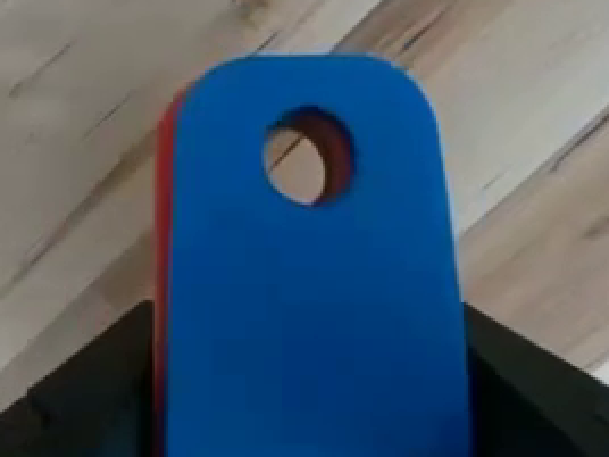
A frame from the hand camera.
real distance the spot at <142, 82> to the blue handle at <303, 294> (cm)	6.5
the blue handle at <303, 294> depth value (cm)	8.3
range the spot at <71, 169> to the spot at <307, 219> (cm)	6.6
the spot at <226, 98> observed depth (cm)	8.7
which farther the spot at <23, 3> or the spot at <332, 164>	spot at <23, 3>
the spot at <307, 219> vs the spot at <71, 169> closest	spot at <307, 219>
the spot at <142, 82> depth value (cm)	13.0
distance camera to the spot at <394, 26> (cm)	13.3
